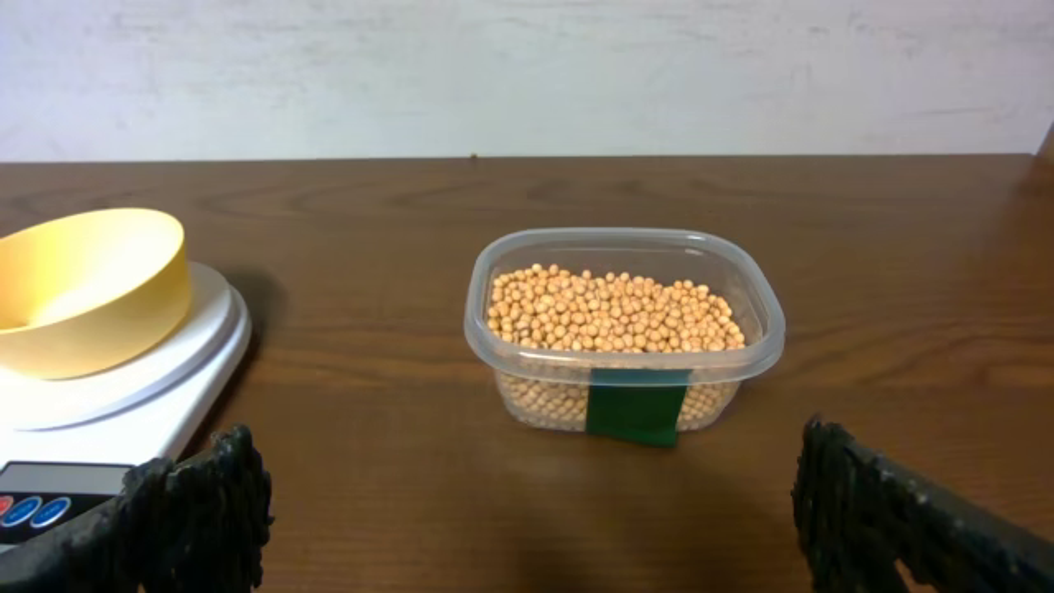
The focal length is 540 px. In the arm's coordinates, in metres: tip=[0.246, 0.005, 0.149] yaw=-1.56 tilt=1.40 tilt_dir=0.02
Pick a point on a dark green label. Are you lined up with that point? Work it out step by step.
Dark green label: pixel (631, 412)
Going straight down, the gripper lands: below the picture
Gap right in the picture ≈ 0.050 m
Gap up in the picture ≈ 0.134 m
Picture right, in the arm's axes = (cos(yaw), sin(yaw)) = (cos(-1.56), sin(-1.56)) = (0.011, -1.000)
Picture up, in the arm's axes = (-sin(yaw), cos(yaw)) = (1.000, 0.011)
Move = gap right × picture right + gap up × picture up = 0.050 × (0.011, -1.000) + 0.134 × (1.000, 0.011) = (0.135, -0.049) m
Goal = tip + move = (0.246, 0.005) + (0.135, -0.049) = (0.381, -0.044) m
Distance to move = √(0.135² + (-0.049)²) = 0.144 m
Lined up (within 0.02 m)? 0.144 ≥ 0.02, so no
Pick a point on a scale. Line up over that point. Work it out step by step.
Scale: pixel (89, 425)
Going straight down, the gripper lands: below the picture
Gap right in the picture ≈ -0.238 m
Gap up in the picture ≈ 0.133 m
Picture right, in the arm's axes = (cos(yaw), sin(yaw)) = (cos(-1.56), sin(-1.56)) = (0.011, -1.000)
Picture up, in the arm's axes = (-sin(yaw), cos(yaw)) = (1.000, 0.011)
Move = gap right × picture right + gap up × picture up = -0.238 × (0.011, -1.000) + 0.133 × (1.000, 0.011) = (0.130, 0.239) m
Goal = tip + move = (0.246, 0.005) + (0.130, 0.239) = (0.376, 0.244) m
Distance to move = √(0.130² + 0.239²) = 0.272 m
Lined up before moving (within 0.02 m)? 0.272 ≥ 0.02, so no
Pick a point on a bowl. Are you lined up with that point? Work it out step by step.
Bowl: pixel (93, 266)
Going straight down, the gripper lands: below the picture
Gap right in the picture ≈ -0.274 m
Gap up in the picture ≈ 0.222 m
Picture right, in the arm's axes = (cos(yaw), sin(yaw)) = (cos(-1.56), sin(-1.56)) = (0.011, -1.000)
Picture up, in the arm's axes = (-sin(yaw), cos(yaw)) = (1.000, 0.011)
Move = gap right × picture right + gap up × picture up = -0.274 × (0.011, -1.000) + 0.222 × (1.000, 0.011) = (0.219, 0.276) m
Goal = tip + move = (0.246, 0.005) + (0.219, 0.276) = (0.465, 0.281) m
Distance to move = √(0.219² + 0.276²) = 0.352 m
Lined up (within 0.02 m)? 0.352 ≥ 0.02, so no
